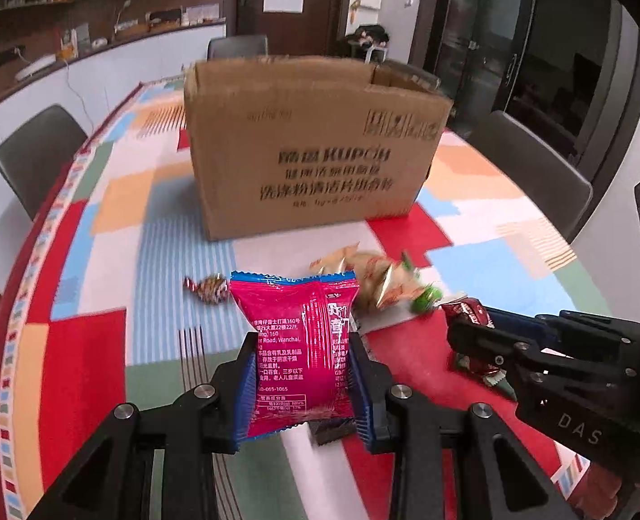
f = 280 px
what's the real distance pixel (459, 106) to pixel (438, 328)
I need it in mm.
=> It comes to 1817 mm.
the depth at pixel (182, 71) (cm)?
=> Depth: 139 cm.
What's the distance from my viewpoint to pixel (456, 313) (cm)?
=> It's 14 cm away.
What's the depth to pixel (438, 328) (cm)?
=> The camera is 23 cm from pixel (438, 328).
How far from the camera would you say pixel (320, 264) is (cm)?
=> Roughly 22 cm.
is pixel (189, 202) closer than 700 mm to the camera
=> Yes
